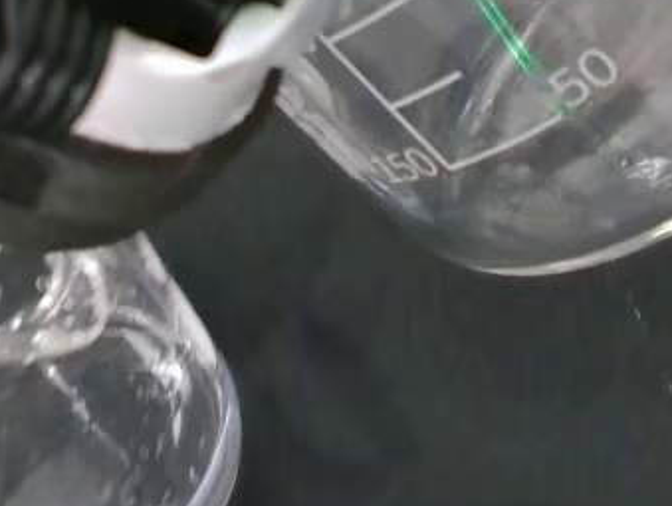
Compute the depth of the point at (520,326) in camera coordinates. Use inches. That's 9.8 inches.
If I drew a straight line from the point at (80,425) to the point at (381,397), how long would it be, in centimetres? They're about 6.5 centimetres apart.
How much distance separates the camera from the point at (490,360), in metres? Roughly 0.246 metres.
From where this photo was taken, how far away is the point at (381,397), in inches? It's roughly 9.7 inches from the lens.
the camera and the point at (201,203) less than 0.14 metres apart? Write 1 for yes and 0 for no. 0
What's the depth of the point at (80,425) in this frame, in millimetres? Estimated at 256 millimetres.
